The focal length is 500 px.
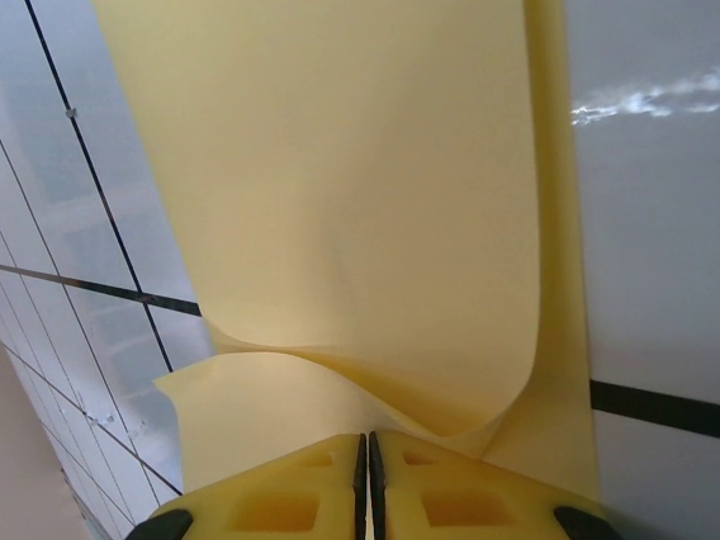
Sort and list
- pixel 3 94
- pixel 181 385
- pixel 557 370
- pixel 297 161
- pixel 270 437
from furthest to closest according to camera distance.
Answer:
pixel 3 94 > pixel 181 385 > pixel 270 437 > pixel 297 161 > pixel 557 370

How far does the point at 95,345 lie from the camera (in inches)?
9.02

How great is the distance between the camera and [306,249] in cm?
9.0

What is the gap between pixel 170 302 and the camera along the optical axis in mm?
142

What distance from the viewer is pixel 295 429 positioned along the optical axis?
0.114 meters

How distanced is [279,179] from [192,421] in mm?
95

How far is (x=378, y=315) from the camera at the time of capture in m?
0.083

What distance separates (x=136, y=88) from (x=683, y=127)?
105 mm

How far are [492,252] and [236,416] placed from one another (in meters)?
0.095

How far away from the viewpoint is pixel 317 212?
0.084 meters

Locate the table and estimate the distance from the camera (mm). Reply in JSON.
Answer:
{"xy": [666, 280], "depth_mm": 48}

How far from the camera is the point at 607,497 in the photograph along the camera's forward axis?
2.44 inches

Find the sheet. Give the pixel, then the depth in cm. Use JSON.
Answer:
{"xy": [336, 179], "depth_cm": 7.8}

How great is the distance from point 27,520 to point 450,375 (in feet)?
2.497

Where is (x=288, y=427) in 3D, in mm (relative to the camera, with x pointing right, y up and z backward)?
(-17, -37, -116)

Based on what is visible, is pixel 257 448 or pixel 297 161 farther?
pixel 257 448

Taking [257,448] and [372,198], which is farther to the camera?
[257,448]

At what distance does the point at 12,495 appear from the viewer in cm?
61.0

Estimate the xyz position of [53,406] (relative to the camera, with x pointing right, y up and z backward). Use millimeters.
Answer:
(-265, -118, -429)
